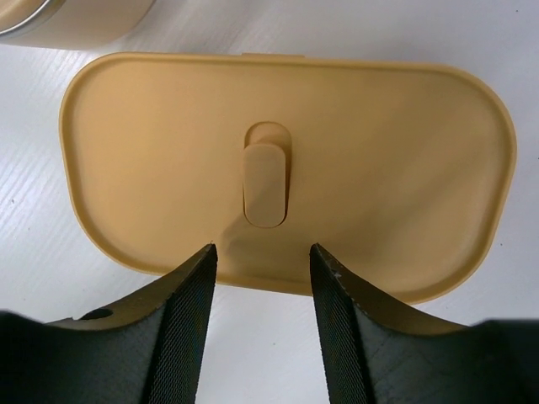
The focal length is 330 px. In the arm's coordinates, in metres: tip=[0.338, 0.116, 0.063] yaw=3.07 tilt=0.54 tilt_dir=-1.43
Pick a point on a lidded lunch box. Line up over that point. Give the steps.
Lidded lunch box: at (404, 168)
Spot straight below the gripper: (262, 246)
Error right in the image ~ 0.057 m
Error up in the image ~ 0.040 m
Image right, in the arm's axes = (cos(yaw), sin(yaw)) = (cos(3.07), sin(3.07)) = (-0.997, 0.072)
Image up, in the arm's axes = (-sin(yaw), cos(yaw)) = (-0.072, -0.997)
Move = error right * image right + error up * image up = 0.057 * (-0.997, 0.072) + 0.040 * (-0.072, -0.997) = (-0.060, -0.036) m
Goal = tip + move = (0.338, 0.116) + (-0.060, -0.036) = (0.278, 0.080) m
Length of the move = sqrt((-0.060)**2 + (-0.036)**2) = 0.070 m
Lined up before the move (within 0.02 m)? 0.070 >= 0.02, so no
